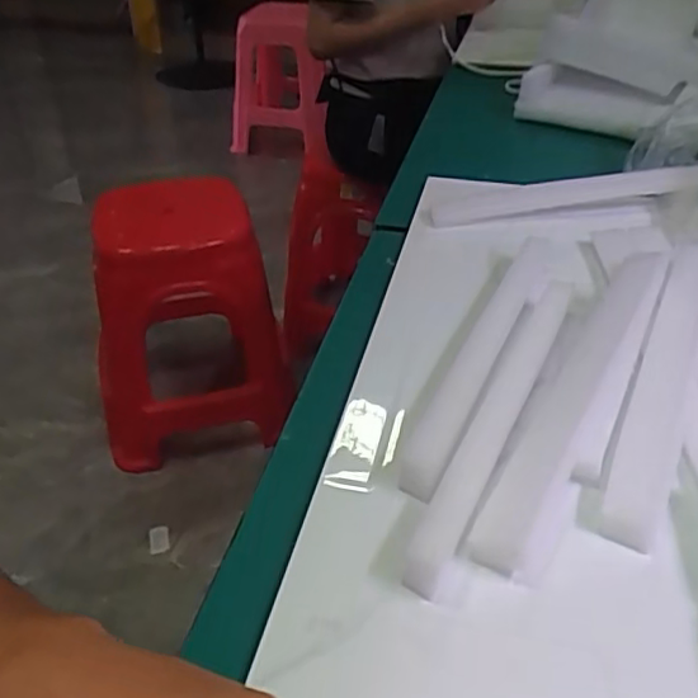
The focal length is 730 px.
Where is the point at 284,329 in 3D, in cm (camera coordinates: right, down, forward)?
(-14.8, -4.5, 169.1)

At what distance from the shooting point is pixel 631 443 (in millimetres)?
462

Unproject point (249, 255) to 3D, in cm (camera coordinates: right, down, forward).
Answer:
(-20.1, -18.8, 147.8)

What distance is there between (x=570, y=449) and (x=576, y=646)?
4.68 inches

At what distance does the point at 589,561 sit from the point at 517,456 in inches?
3.07

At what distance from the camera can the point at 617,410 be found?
0.476 m

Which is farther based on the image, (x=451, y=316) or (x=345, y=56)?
(x=345, y=56)

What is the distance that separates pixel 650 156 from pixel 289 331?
104.4cm

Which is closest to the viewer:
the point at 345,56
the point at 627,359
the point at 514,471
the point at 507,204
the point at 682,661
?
the point at 682,661

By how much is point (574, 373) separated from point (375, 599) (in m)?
0.217

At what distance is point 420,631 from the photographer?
37.4 cm

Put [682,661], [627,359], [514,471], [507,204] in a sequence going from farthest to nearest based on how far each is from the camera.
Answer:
1. [507,204]
2. [627,359]
3. [514,471]
4. [682,661]

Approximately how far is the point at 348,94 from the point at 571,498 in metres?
1.278

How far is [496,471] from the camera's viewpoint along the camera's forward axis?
0.449 metres

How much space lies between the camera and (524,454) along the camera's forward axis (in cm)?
45.8

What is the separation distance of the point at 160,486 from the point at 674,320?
1.189m

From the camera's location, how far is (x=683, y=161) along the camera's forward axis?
2.516 feet

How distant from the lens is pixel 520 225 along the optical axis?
0.724m

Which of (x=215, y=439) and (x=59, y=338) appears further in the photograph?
(x=59, y=338)

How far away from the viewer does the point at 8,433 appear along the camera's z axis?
1.683m

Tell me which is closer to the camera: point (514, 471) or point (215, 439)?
point (514, 471)

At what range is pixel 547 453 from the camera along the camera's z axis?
0.449m

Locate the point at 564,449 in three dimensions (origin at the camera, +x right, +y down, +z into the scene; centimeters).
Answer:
(13.1, 6.1, 44.6)
